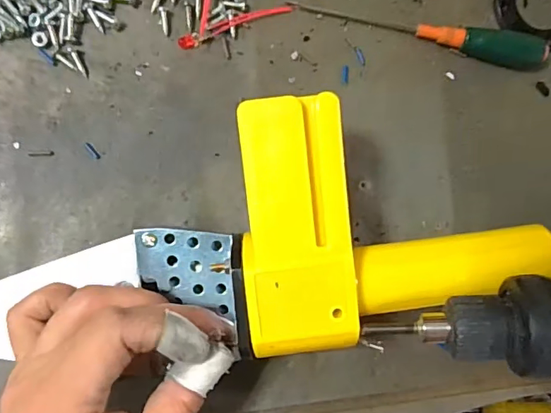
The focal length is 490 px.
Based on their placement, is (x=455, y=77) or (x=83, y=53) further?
(x=455, y=77)

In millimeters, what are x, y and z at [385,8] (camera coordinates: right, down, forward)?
(63, -112, 286)

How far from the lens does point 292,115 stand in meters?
0.201

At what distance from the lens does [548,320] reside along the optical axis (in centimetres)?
18.4

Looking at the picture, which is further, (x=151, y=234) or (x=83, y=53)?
(x=83, y=53)

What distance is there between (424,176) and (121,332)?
186 mm

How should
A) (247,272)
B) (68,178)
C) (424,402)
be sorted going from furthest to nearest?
(424,402)
(68,178)
(247,272)

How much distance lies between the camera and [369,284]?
0.215 meters

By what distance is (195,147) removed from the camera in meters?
0.258

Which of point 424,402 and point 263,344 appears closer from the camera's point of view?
point 263,344

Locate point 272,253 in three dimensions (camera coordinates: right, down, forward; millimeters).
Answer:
(-1, 20, 204)

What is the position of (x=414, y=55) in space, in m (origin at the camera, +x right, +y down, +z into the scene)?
(0.079, -0.085, 0.284)

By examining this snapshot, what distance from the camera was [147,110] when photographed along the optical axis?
0.838 ft

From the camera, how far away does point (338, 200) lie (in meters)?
0.204

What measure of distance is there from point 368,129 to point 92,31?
0.153m

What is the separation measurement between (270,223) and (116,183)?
0.304 ft

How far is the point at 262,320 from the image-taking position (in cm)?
20.5

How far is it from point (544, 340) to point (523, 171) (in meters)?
0.133

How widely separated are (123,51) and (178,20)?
0.107ft

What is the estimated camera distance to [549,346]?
7.19 inches

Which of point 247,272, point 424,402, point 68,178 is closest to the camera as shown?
point 247,272

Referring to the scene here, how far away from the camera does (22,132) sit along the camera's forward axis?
0.245m

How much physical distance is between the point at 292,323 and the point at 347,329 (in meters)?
0.024
